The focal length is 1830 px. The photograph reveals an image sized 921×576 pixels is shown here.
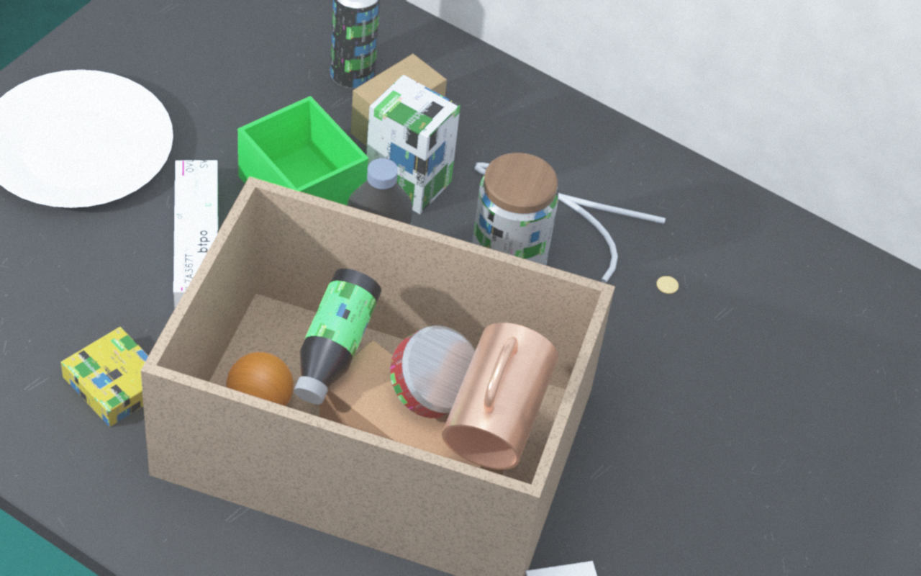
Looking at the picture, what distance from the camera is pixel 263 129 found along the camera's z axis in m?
2.020

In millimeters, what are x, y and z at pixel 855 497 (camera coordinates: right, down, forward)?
(398, 211, 1847)

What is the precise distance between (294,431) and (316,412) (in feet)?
0.647

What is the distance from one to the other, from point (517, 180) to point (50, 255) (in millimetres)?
507

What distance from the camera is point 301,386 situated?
1.744 metres

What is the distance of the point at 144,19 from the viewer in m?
2.207

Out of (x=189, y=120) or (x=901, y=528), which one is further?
(x=189, y=120)

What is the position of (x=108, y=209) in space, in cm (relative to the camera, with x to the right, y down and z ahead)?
(-38.6, -8.6, 200.9)

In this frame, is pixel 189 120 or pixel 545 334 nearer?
pixel 545 334

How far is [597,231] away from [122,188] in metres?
0.527

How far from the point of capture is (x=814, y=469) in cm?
186.5

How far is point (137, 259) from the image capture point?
1.967m

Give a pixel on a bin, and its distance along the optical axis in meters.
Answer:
(302, 153), 2.083 meters

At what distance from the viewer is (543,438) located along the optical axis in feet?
6.094

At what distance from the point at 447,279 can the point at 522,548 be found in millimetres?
297

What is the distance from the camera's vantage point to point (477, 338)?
6.178 feet

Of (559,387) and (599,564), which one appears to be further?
(559,387)

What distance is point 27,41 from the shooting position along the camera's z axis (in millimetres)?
3340
